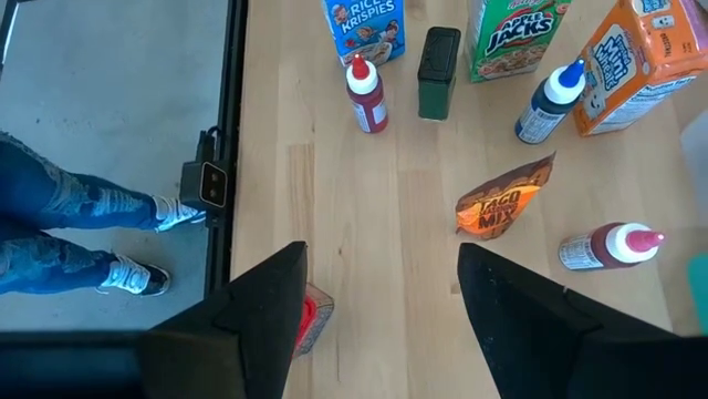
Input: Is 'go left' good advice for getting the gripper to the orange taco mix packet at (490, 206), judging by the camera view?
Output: No.
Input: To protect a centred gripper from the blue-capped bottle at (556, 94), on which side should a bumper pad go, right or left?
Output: Right.
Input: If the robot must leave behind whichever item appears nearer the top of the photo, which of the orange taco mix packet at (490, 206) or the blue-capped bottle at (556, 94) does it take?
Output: The orange taco mix packet.
